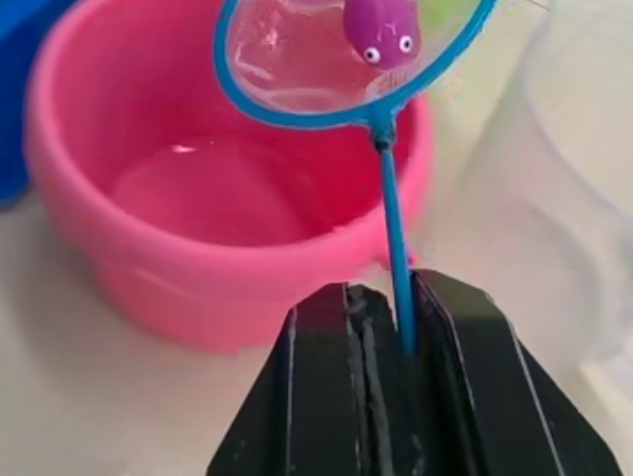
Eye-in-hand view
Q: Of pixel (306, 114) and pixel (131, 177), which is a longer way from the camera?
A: Pixel (131, 177)
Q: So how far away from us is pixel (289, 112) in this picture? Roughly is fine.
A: ~167 mm
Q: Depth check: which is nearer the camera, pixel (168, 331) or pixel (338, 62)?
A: Pixel (338, 62)
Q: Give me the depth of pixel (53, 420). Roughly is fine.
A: ~215 mm
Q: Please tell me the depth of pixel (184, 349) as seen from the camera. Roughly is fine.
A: ~230 mm
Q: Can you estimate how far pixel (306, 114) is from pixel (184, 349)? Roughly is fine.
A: ~101 mm
